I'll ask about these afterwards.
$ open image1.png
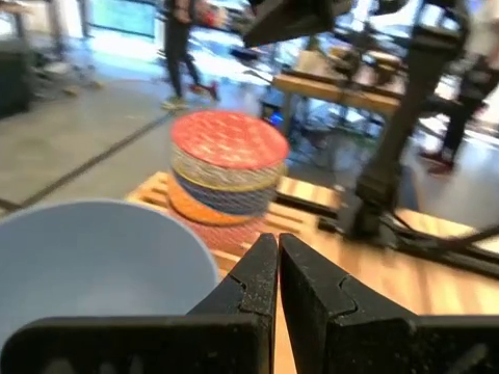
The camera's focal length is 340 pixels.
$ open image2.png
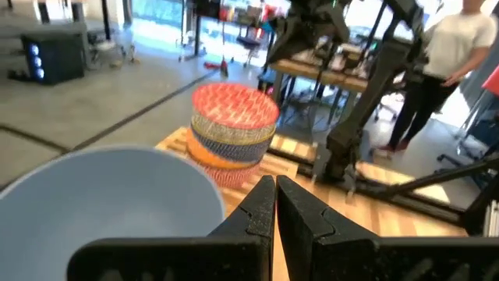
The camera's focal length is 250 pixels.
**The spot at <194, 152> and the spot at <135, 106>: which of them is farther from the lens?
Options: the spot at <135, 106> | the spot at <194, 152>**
the spot at <135, 106>

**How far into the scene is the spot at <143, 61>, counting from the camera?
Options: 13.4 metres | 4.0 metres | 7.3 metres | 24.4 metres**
4.0 metres

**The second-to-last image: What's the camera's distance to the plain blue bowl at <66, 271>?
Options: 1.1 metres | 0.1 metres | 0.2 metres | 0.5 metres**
0.2 metres

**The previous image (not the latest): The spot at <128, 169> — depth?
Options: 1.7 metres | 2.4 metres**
2.4 metres

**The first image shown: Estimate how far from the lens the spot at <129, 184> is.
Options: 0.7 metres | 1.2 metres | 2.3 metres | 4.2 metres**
2.3 metres

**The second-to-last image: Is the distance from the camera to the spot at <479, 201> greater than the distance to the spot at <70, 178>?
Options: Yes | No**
Yes

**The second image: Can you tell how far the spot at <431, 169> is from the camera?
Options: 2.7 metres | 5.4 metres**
2.7 metres

